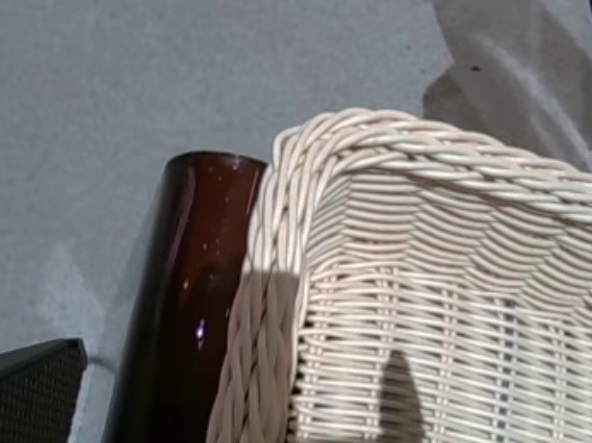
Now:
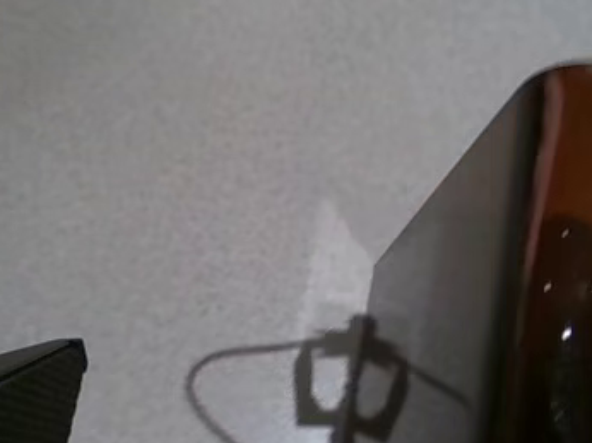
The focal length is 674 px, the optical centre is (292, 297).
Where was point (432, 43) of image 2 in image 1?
[182, 89]
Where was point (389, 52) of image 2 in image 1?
[137, 93]
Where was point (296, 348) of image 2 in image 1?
hidden
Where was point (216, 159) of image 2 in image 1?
out of view
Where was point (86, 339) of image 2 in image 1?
out of view
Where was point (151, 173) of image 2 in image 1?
out of view
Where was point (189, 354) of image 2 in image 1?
out of view
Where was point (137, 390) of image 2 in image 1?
out of view
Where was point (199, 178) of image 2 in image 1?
out of view
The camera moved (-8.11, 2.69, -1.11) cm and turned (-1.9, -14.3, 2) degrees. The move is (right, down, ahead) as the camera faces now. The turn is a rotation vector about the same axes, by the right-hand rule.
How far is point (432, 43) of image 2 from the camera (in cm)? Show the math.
Match in image 1: (182, 89)
Lens distortion: small
Without the rotation = (182, 89) rotated by (1.9, 14.3, -2) degrees = (343, 68)
Shift in x = 343 − 432 = -89 px
Pixels from centre = 343 − 292 = 51 px
Depth = (focal length × move right − pixels from centre × move ahead) / shift = (674 × (-8.11) − 51 × (-1.11)) / (-89) = (-5466.14 − (-56.61)) / (-89) = -5409.53 / (-89) = 60.8 cm
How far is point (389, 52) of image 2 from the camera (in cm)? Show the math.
Match in image 1: (137, 93)
Lens distortion: small
Without the rotation = (137, 93) rotated by (1.9, 14.3, -2) degrees = (300, 77)
Shift in x = 300 − 389 = -89 px
Pixels from centre = 300 − 292 = 8 px
Depth = (focal length × move right − pixels from centre × move ahead) / shift = (674 × (-8.11) − 8 × (-1.11)) / (-89) = (-5466.14 − (-8.88)) / (-89) = -5457.26 / (-89) = 61.3 cm
